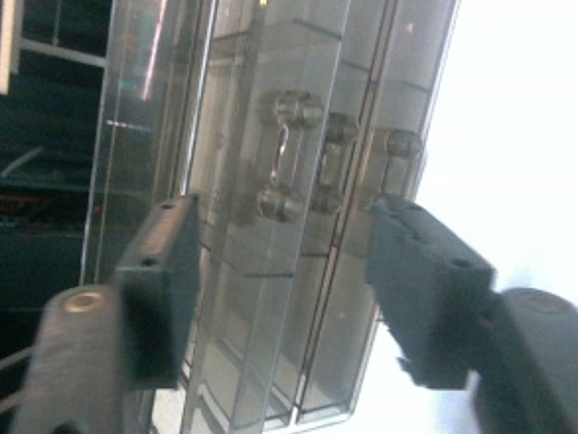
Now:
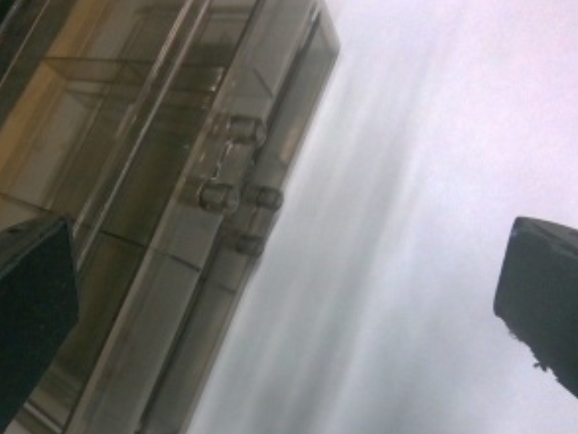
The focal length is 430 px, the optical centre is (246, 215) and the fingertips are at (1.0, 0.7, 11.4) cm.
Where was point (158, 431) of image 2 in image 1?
[322, 402]
